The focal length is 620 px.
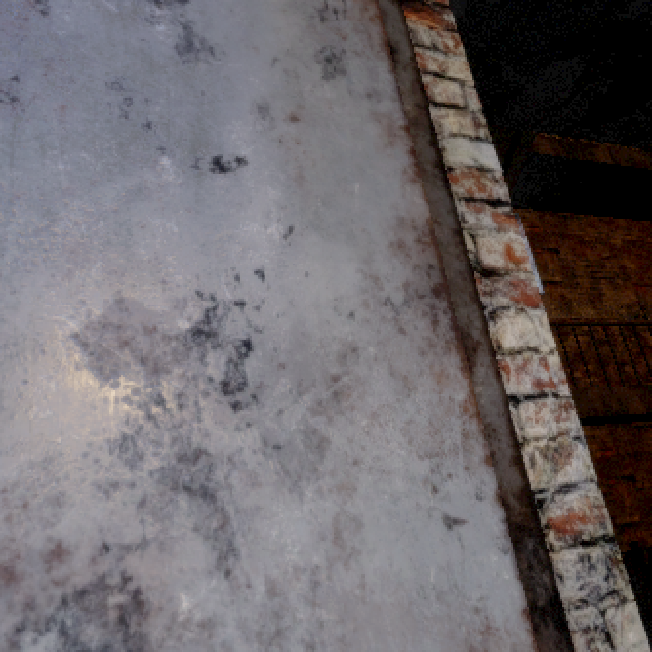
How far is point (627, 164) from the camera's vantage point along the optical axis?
9.25m

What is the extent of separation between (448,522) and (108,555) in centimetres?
55

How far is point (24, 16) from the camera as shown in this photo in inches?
41.8

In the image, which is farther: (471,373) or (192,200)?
(471,373)

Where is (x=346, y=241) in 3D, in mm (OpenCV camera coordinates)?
(36, -171, 1206)

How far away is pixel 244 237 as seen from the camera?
3.65ft

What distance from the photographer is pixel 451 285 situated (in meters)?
1.33

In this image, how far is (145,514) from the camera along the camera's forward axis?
90 cm

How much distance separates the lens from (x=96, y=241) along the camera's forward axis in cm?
99

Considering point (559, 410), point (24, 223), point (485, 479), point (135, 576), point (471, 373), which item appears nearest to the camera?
point (135, 576)

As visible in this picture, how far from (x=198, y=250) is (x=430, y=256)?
486 mm

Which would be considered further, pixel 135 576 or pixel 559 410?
pixel 559 410

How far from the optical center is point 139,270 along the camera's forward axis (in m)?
1.01

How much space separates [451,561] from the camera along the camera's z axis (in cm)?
108

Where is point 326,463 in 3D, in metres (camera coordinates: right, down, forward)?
(0.00, 0.21, 1.04)

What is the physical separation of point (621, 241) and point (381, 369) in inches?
446

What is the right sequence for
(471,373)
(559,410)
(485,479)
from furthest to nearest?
(559,410), (471,373), (485,479)

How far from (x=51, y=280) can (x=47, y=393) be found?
18 cm

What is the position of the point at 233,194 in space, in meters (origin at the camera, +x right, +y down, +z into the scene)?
(-0.17, -0.25, 1.13)

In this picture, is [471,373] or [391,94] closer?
[471,373]

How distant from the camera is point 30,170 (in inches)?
38.5

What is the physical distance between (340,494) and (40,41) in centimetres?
96

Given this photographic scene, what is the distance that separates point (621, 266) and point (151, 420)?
37.2 ft
